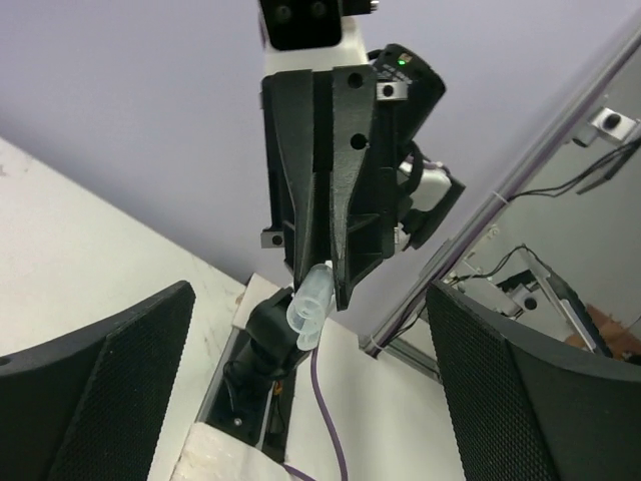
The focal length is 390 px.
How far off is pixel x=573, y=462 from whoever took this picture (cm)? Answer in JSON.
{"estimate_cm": 6.7}
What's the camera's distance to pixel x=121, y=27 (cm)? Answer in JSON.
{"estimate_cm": 66.7}
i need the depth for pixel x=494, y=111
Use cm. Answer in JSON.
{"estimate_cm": 69.6}
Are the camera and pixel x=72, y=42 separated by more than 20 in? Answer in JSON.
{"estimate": true}
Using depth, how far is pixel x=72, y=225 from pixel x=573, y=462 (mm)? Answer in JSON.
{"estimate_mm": 703}
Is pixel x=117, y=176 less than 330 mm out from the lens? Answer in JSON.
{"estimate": false}
